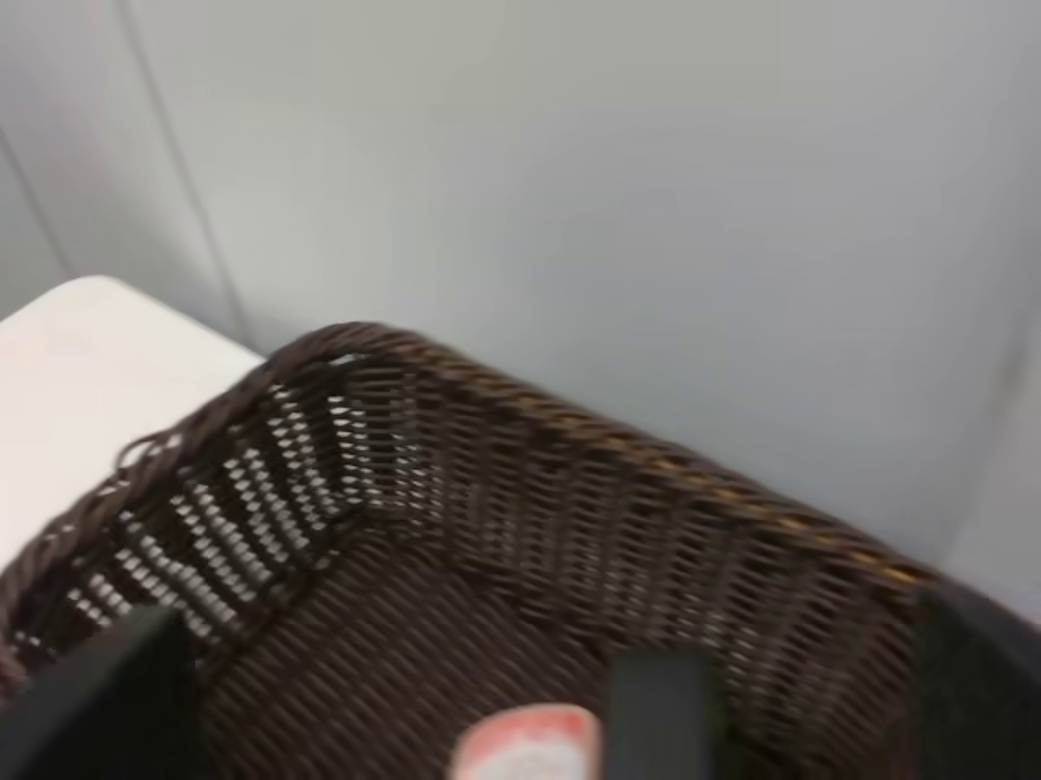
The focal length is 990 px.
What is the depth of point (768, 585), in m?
0.36
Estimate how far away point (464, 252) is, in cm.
46.6
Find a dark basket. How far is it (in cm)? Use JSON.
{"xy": [402, 545], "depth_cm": 47.9}
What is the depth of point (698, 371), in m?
0.42
